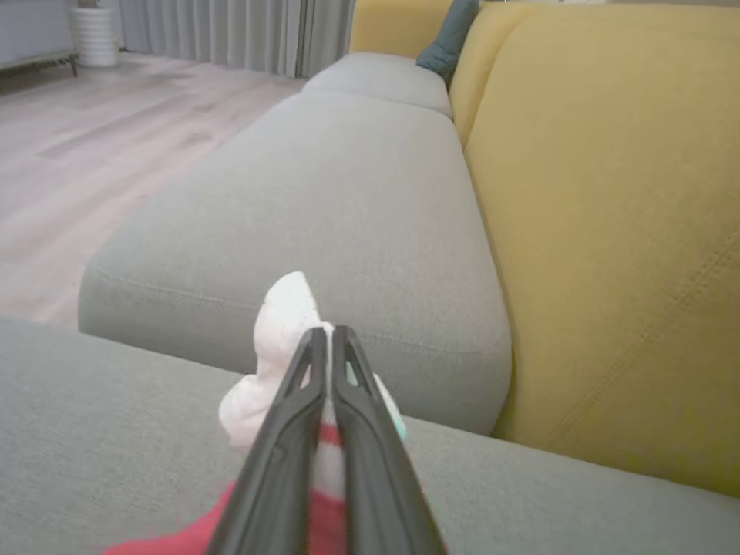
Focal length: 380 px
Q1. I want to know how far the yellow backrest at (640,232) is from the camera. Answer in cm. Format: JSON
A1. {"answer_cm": 34.9}

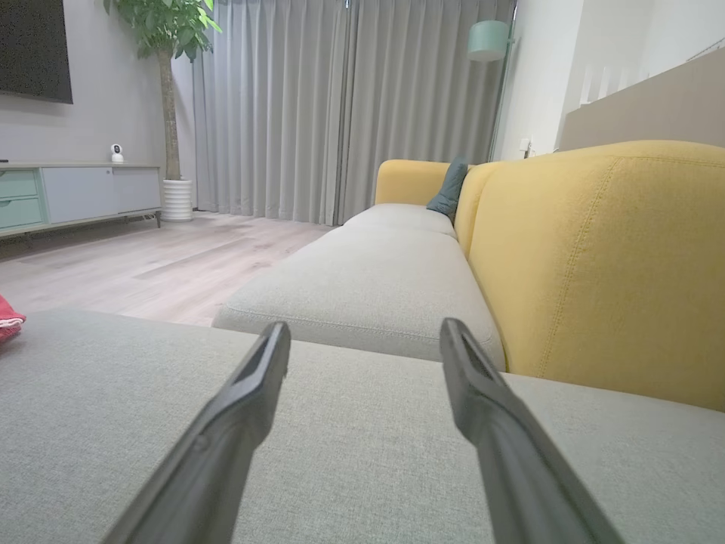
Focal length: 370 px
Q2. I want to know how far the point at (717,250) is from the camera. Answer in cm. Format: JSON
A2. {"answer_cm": 47.0}

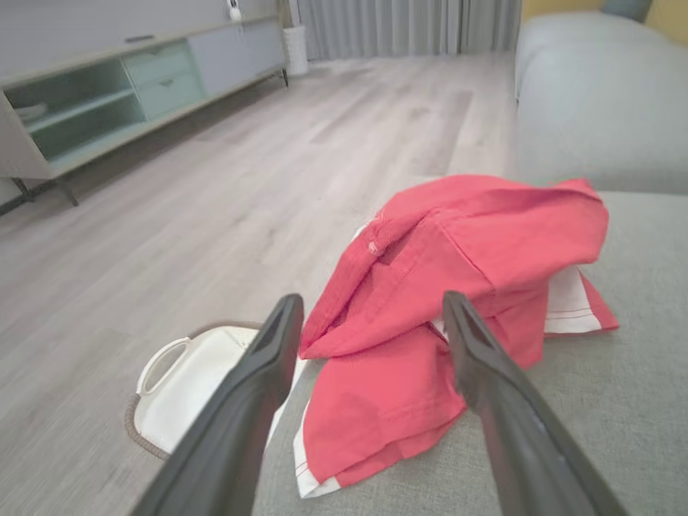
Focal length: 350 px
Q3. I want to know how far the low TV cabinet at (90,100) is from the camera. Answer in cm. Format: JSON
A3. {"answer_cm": 167.9}

